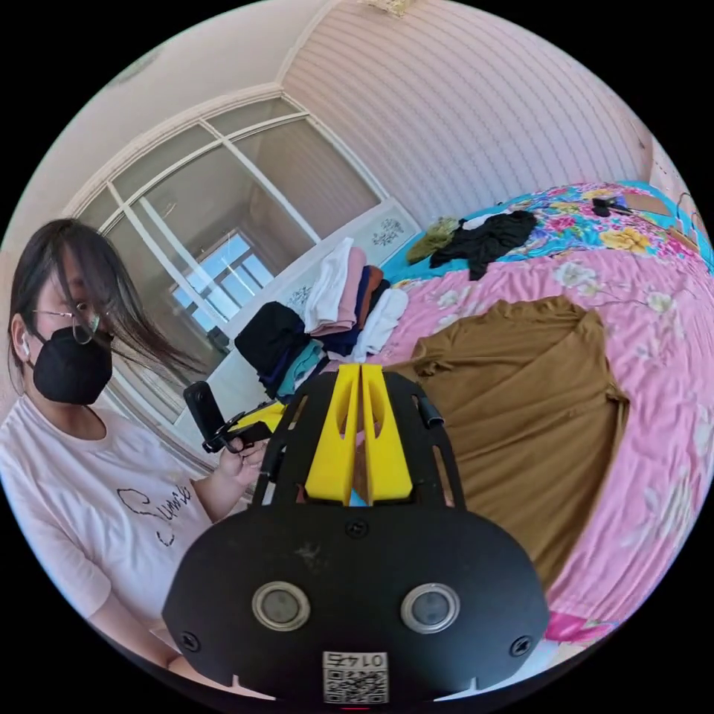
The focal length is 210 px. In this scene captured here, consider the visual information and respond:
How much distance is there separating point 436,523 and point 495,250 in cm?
89.4

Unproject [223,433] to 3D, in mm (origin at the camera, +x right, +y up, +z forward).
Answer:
(-179, -94, 247)

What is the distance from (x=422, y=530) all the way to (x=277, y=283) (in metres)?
1.34

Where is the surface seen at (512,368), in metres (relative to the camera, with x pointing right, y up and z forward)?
(0.292, -0.007, 0.321)

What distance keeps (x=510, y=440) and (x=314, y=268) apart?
132.1 cm

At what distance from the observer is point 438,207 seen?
1.33 m

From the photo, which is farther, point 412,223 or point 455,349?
point 412,223

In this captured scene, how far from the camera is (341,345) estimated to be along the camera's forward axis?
2.298 feet

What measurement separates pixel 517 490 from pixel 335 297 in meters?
0.62

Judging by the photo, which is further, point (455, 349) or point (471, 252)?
point (471, 252)

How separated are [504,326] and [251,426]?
1.702 ft

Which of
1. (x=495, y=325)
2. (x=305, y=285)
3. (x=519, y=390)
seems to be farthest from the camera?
(x=305, y=285)

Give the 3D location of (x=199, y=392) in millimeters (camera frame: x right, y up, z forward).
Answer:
(-220, -40, 251)

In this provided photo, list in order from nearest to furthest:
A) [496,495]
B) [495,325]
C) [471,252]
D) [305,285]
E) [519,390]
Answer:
1. [496,495]
2. [519,390]
3. [495,325]
4. [471,252]
5. [305,285]

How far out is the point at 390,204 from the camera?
4.730 feet

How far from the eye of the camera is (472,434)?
0.969 feet

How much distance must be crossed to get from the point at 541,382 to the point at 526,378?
0.03 m

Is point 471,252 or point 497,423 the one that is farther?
point 471,252

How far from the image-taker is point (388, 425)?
0.08 m

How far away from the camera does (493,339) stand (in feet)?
1.30

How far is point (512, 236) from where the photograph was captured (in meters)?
0.58

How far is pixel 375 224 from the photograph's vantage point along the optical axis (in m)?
1.40

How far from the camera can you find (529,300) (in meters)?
0.38
